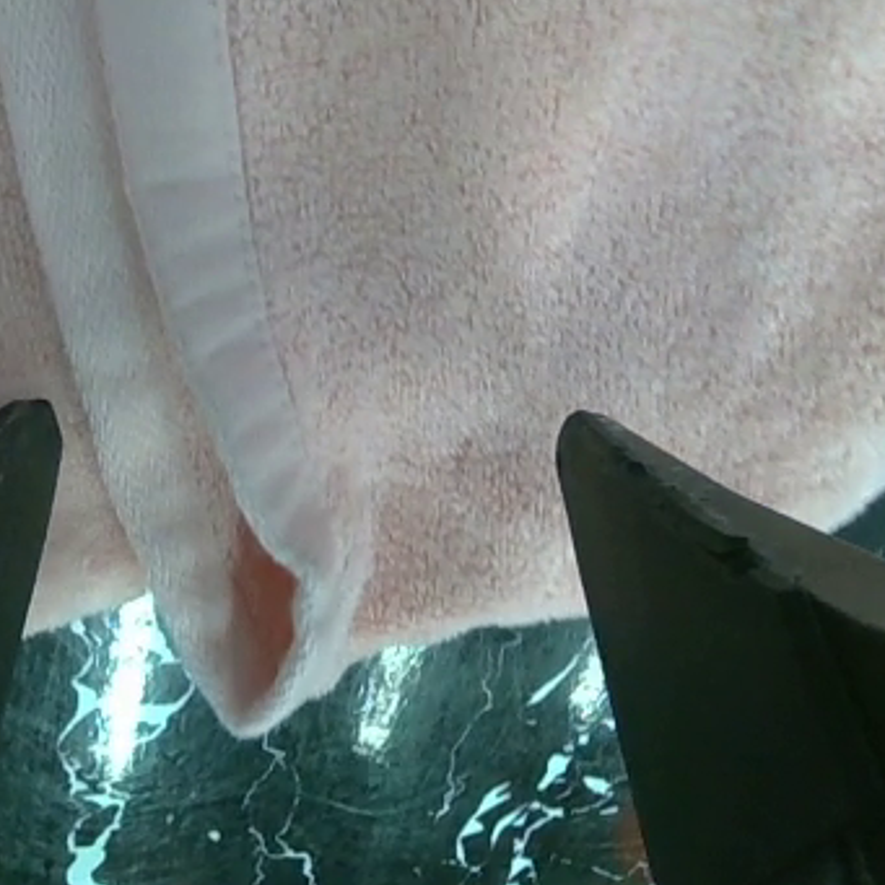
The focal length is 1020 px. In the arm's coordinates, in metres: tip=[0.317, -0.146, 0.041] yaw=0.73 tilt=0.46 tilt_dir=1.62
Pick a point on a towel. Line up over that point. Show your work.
Towel: at (325, 81)
Going straight down, the gripper lands at: (300, 421)
Offset right in the image ~ 0.003 m
Offset up in the image ~ 0.052 m
Image right, in the arm's axes = (cos(yaw), sin(yaw)) = (cos(0.73), sin(0.73)) = (0.745, 0.667)
Image up, in the arm's axes = (-sin(yaw), cos(yaw)) = (-0.667, 0.745)
Move = offset right * image right + offset up * image up = 0.003 * (0.745, 0.667) + 0.052 * (-0.667, 0.745) = (-0.032, 0.041) m
New position = tip + move = (0.317, -0.146) + (-0.032, 0.041) = (0.285, -0.105) m
Distance to move = sqrt((-0.032)**2 + 0.041**2) = 0.052 m
Lined up before moving (within 0.02 m)? 0.052 >= 0.02, so no
